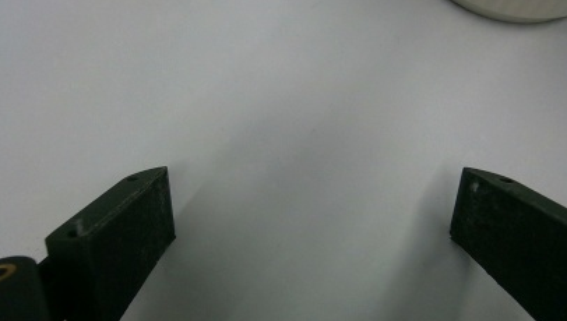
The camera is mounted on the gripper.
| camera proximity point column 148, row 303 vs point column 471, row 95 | Point column 148, row 303. |
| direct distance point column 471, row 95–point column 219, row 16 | 0.111 metres. |
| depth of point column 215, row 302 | 0.091 metres. |
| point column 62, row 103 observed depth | 0.119 metres. |
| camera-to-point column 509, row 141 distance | 0.110 metres. |
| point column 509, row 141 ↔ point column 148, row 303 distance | 0.135 metres. |
